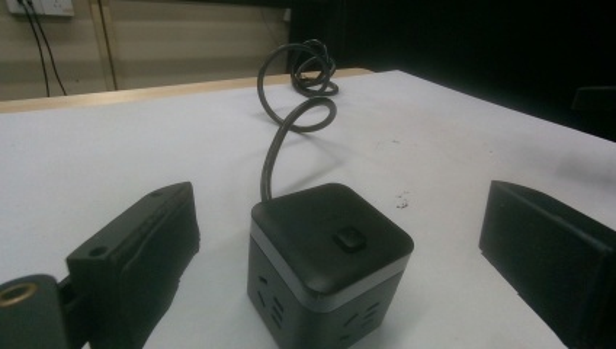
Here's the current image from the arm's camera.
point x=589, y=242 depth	6.2 cm.
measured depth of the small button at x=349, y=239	13.4 cm.
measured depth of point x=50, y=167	24.7 cm.
